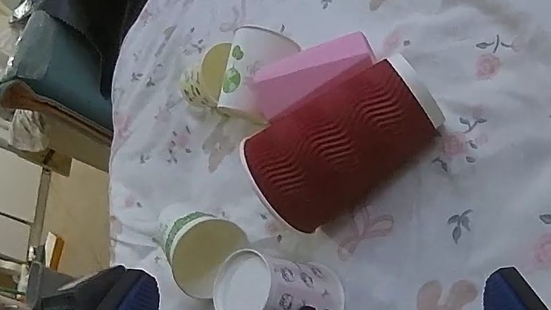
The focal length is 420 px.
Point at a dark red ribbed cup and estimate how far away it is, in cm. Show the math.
Position in the image: (320, 159)
Endpoints: (261, 198), (427, 90)
Span in pixels = √((427 − 261)² + (198 − 90)²) = 198 px
Physical span ≈ 12.8 cm
Distance from the camera = focal length × physical span ÷ span in pixels = 420 × 12.8 ÷ 198 = 27.2 cm
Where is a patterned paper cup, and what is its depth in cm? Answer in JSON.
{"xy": [259, 289], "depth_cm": 25.4}
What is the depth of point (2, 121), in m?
2.270
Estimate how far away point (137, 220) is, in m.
0.477
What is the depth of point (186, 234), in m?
0.316
